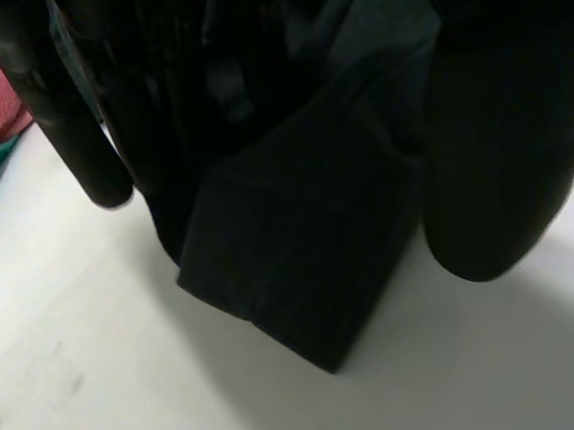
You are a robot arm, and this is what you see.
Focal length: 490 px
Prompt: closest to cam between the point at column 283, row 360 and the point at column 9, row 365? Answer in JSON.
Response: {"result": "point at column 283, row 360"}

Prompt: Between the point at column 217, row 320 and the point at column 306, row 377, which is nearer the lens? Answer in JSON.
Response: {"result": "point at column 306, row 377"}

Prompt: Please tell me the depth of the point at column 346, row 320 as seen from the camera. Use centimetres. Answer in JSON.
Response: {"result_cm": 12.8}

